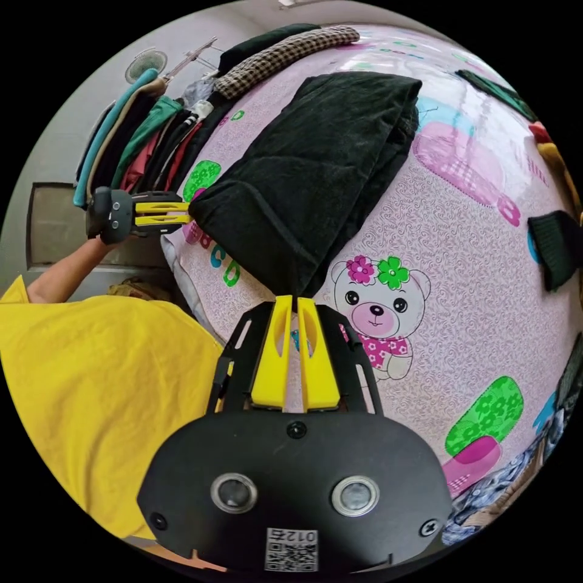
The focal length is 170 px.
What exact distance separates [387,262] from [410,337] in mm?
84

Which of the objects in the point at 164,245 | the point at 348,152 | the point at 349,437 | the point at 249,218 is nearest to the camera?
the point at 349,437

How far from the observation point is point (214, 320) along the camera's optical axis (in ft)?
0.89

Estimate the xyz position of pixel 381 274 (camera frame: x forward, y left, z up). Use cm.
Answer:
(16.9, -9.5, 2.4)

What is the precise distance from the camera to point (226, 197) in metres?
0.22

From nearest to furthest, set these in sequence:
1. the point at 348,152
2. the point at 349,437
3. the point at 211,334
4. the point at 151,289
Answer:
the point at 349,437 < the point at 348,152 < the point at 211,334 < the point at 151,289

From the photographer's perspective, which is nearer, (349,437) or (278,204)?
(349,437)

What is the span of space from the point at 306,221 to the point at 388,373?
0.630 feet

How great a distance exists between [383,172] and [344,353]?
200 millimetres

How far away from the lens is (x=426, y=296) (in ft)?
0.48

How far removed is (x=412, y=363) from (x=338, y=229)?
0.537ft

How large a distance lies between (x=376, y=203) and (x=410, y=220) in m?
0.04

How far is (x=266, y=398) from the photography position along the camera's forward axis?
0.06 metres

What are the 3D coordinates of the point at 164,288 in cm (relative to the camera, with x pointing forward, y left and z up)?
(178.2, 161.4, 10.1)

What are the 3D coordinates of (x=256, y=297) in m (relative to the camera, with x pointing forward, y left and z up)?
(0.242, 0.053, -0.001)

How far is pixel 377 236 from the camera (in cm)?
17.0

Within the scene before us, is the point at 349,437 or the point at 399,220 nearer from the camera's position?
the point at 349,437

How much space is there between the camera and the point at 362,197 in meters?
0.16

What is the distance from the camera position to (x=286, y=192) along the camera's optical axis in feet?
0.61

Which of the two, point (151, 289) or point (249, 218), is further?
point (151, 289)

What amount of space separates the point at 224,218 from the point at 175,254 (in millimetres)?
255

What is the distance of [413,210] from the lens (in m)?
0.15

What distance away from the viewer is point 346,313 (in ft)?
0.60
